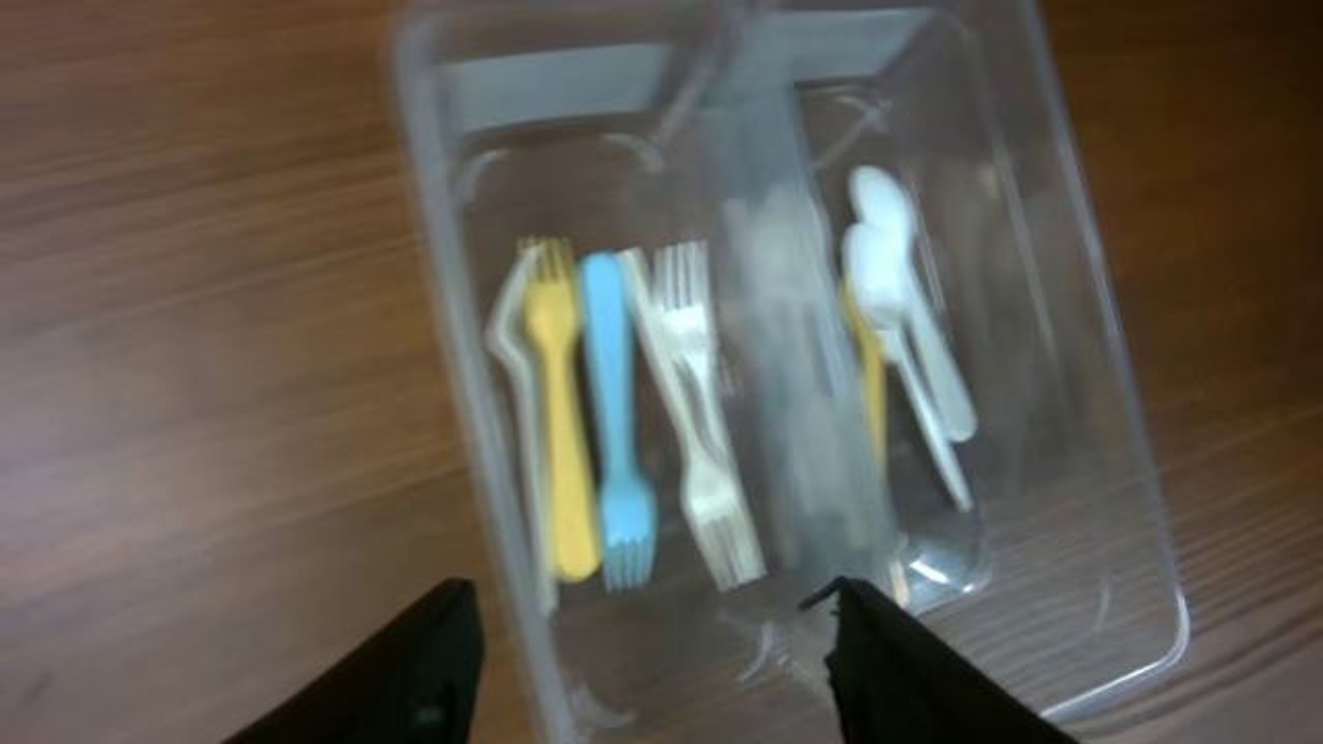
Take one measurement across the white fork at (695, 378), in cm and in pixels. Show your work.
True size ≈ 17.3 cm
Edges: (671, 248), (733, 585)
Size in pixels = √((733 - 671)² + (585 - 248)²) = 343 px
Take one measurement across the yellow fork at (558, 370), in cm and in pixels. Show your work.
True size ≈ 15.4 cm
Edges: (545, 249), (582, 580)
Size in pixels = √((582 - 545)² + (580 - 249)²) = 333 px
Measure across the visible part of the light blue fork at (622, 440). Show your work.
True size ≈ 16.1 cm
Edges: (607, 254), (634, 588)
Size in pixels = √((634 - 607)² + (588 - 254)²) = 335 px
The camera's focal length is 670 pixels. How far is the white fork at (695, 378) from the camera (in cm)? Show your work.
Distance from the camera = focal length · true size / size in pixels = 670 · 17.3 / 343 = 33.8 cm
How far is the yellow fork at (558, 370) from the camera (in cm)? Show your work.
Distance from the camera = focal length · true size / size in pixels = 670 · 15.4 / 333 = 31.0 cm
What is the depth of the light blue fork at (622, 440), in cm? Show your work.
Distance from the camera = focal length · true size / size in pixels = 670 · 16.1 / 335 = 32.2 cm
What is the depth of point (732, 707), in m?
0.33
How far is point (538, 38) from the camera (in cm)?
25.9
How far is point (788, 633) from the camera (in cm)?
34.0
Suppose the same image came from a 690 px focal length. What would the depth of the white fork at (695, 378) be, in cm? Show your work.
Distance from the camera = focal length · true size / size in pixels = 690 · 17.3 / 343 = 34.8 cm
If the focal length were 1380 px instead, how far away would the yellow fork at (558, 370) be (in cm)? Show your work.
Distance from the camera = focal length · true size / size in pixels = 1380 · 15.4 / 333 = 63.8 cm
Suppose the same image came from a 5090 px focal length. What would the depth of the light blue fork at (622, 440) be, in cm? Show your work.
Distance from the camera = focal length · true size / size in pixels = 5090 · 16.1 / 335 = 244.6 cm
